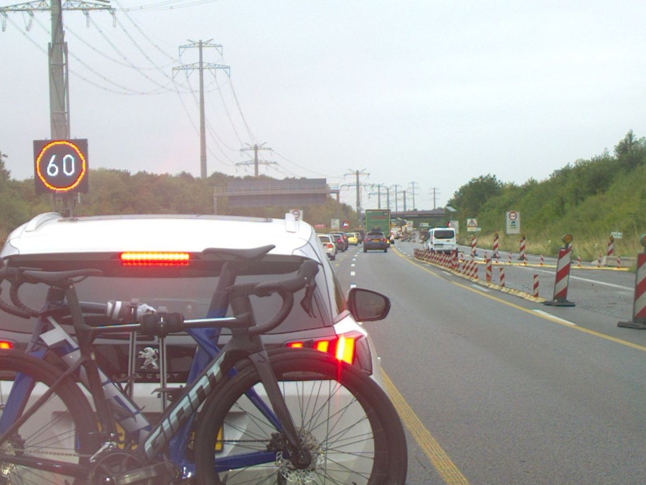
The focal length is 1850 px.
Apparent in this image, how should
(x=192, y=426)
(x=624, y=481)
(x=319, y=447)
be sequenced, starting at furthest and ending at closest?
(x=624, y=481)
(x=319, y=447)
(x=192, y=426)

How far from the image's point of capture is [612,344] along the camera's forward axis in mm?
25347

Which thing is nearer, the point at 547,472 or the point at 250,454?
the point at 250,454

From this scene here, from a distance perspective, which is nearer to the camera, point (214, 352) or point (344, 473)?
point (214, 352)

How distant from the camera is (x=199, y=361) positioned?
6.35m

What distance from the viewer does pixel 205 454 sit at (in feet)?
20.5

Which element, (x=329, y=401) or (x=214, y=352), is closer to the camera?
(x=214, y=352)

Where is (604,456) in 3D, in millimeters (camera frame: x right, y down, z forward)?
(1927, 1454, 12761)

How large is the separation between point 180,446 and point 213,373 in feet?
1.10

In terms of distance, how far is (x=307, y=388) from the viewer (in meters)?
6.14

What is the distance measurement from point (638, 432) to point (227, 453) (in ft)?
28.5

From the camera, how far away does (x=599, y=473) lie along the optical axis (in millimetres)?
11898

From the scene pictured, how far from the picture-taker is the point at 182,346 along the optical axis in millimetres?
5888

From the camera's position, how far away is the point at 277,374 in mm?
5920

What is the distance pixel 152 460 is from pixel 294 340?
2.26 ft

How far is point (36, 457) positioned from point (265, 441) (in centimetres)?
80

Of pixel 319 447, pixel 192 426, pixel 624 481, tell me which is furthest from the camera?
pixel 624 481

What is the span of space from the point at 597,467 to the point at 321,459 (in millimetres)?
6394

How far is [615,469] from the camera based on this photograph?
12.0 metres

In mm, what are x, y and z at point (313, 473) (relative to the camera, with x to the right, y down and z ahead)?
(-31, 717, 5795)

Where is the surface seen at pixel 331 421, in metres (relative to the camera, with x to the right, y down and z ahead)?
(0.03, 0.63, 6.54)

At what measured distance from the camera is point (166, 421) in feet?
20.9

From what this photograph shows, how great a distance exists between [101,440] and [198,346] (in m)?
0.72
